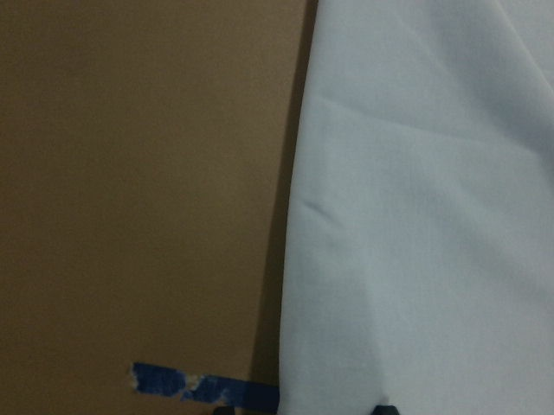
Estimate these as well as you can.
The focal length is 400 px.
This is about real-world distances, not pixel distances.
Give me the direct distance from the point at column 422, row 132 to the point at column 518, row 230. Tell me briefly.
0.072m

Depth of the point at column 409, row 136 from the viewer? Tell me briefly.
Close to 0.185m.

what depth is the point at column 385, row 204 at
Tell me briefly.
Close to 0.179m.

So how far away from us is the point at column 422, row 132 in this picture? Answer in a sentence.
The point at column 422, row 132 sits about 0.187m away.

Is the camera closer to the point at column 190, row 176 than to the point at column 518, row 230? Write 1 for yes and 0 for no.
1

Where along the depth axis is the point at column 492, row 176, counting from the camera? Tell me briefly.
About 0.198m.

Say how far the point at column 385, row 204 is from the point at column 365, row 272. Tell me briefly.
Somewhere around 0.032m.

How far into the scene is the point at column 365, row 272, counting from the camera? Tell me briefly.
0.173m.

